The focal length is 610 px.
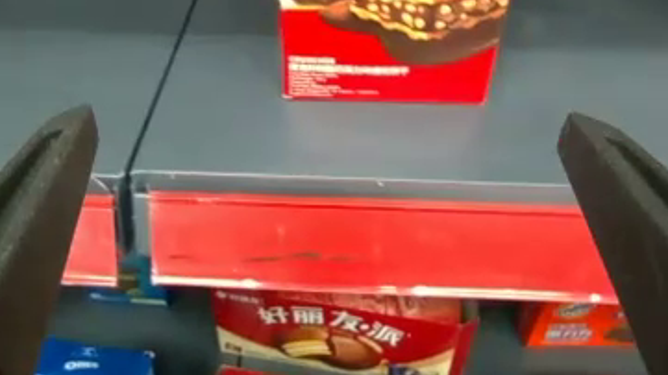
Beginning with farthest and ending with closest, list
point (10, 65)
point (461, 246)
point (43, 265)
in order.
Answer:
point (10, 65) > point (461, 246) > point (43, 265)

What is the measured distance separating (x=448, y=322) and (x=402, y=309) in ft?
0.14

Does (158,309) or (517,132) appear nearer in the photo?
(517,132)

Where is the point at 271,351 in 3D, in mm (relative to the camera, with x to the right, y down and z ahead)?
(-68, 173, 648)

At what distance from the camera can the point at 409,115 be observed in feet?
0.96

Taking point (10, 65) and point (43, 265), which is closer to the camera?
point (43, 265)

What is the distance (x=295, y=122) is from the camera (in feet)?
0.94

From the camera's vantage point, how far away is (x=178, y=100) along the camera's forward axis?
297 mm

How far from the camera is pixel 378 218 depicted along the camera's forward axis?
254 mm

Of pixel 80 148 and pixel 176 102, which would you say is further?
pixel 176 102

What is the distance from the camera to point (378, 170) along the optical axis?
26.1 centimetres

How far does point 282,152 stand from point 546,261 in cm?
12.0

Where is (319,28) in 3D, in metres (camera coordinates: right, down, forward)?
(-0.007, -0.073, 0.272)

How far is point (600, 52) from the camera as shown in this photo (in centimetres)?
33.8

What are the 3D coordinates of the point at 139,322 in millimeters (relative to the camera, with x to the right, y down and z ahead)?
(-219, 151, 674)

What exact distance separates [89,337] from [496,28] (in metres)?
0.57

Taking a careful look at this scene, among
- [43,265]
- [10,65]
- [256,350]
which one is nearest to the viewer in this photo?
[43,265]

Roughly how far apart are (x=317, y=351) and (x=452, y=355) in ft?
0.44

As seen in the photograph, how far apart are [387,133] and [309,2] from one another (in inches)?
2.74

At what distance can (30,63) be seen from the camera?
1.051 feet

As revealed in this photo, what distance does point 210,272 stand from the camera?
262mm

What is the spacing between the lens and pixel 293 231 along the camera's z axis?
257mm

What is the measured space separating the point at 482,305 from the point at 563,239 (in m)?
0.47
